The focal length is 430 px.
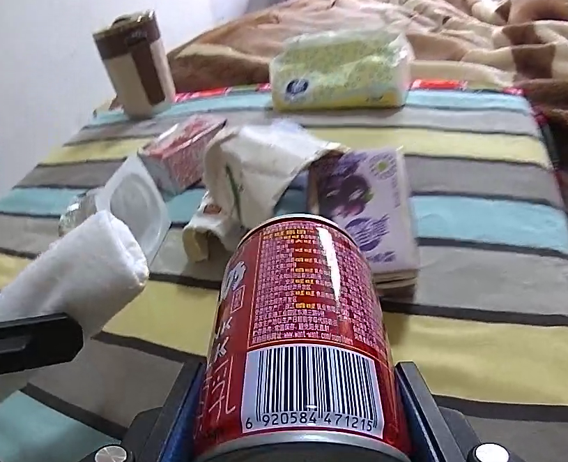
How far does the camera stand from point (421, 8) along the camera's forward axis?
0.977 m

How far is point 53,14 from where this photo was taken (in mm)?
1153

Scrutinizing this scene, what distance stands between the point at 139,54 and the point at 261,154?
1.080 ft

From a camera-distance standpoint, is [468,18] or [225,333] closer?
[225,333]

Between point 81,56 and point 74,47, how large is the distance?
45mm

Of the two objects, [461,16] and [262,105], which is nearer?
[262,105]

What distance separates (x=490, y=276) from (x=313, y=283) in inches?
5.70

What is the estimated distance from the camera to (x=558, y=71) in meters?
0.511

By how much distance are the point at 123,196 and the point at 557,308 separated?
0.262m

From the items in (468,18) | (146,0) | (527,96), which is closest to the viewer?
(527,96)

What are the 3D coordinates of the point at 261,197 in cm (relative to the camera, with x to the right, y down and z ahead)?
(-1.1, -1.6, 20.4)

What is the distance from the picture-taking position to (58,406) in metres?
0.195

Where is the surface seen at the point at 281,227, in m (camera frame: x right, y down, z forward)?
(-0.001, -0.001, 0.130)

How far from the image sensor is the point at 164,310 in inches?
9.40

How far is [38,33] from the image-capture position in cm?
112.6

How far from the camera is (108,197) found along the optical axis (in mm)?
254

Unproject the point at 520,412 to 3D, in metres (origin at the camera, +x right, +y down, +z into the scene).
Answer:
(0.098, 0.073, 0.146)

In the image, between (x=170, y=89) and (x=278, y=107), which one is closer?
(x=278, y=107)

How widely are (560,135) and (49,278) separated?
49.7cm

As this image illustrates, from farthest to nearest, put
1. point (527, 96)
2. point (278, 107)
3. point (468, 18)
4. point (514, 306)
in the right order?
point (468, 18), point (527, 96), point (278, 107), point (514, 306)

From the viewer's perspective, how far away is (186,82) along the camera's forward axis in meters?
0.695

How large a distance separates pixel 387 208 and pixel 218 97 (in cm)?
38.2

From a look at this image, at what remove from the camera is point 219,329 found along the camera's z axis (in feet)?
0.347
